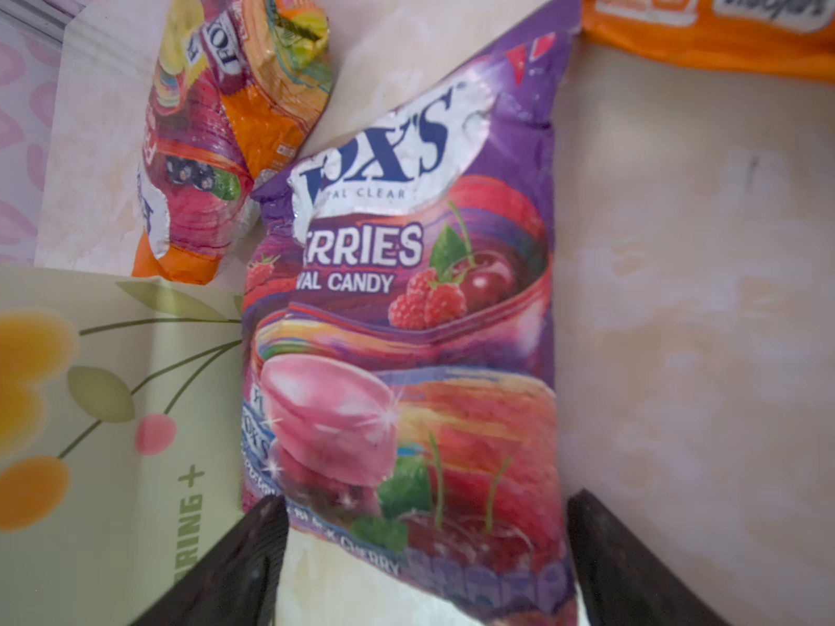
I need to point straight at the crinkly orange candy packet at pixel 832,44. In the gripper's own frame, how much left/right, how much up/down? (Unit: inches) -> Move 3.1 inches right and 4.0 inches up.
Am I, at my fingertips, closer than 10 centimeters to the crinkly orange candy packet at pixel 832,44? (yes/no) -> No.
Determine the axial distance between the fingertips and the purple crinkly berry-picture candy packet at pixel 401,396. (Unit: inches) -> 0.3 inches or so.
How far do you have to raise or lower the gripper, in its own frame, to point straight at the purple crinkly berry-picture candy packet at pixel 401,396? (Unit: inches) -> It's 1.3 inches up.
